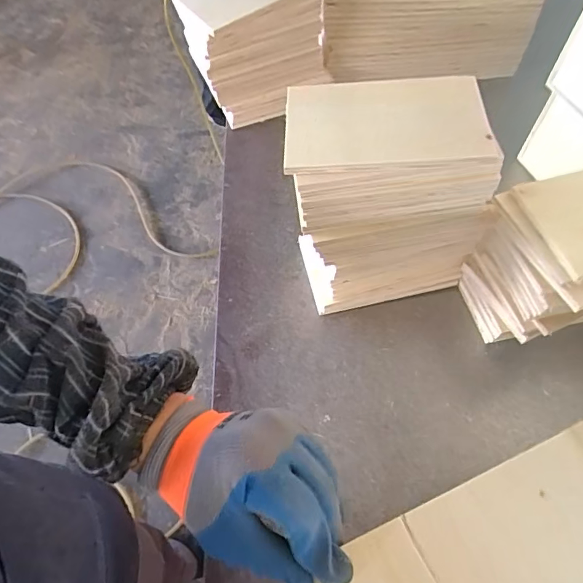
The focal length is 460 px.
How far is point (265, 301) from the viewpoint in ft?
1.995

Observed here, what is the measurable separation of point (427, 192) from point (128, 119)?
1.830 meters

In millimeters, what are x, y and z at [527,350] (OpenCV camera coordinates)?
(291, 73, 565)

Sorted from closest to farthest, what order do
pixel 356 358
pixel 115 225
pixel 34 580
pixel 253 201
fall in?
pixel 34 580 → pixel 356 358 → pixel 253 201 → pixel 115 225

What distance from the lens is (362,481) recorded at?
0.485 metres

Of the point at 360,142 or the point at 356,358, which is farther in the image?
the point at 356,358

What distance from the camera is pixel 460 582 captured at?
0.282 meters

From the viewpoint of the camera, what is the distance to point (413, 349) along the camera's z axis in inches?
22.24

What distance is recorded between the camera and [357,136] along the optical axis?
1.363 feet

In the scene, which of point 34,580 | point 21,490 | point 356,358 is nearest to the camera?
point 34,580

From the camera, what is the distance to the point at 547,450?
0.314 m

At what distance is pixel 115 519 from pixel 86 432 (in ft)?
1.289

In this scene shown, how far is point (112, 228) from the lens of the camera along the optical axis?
1.678 metres

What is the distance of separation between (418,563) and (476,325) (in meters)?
0.354

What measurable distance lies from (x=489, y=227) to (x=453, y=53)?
0.461m

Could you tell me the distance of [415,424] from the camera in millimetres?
514

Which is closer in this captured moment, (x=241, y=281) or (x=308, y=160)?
(x=308, y=160)

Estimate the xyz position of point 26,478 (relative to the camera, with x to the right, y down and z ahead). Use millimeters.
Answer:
(-274, 193, 474)

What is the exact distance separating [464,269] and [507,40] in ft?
1.636

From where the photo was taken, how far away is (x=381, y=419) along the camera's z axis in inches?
20.44

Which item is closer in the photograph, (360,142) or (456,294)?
(360,142)

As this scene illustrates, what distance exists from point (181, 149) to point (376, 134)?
1.593m

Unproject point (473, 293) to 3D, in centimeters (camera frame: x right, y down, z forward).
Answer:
(22.6, 0.3, 57.0)
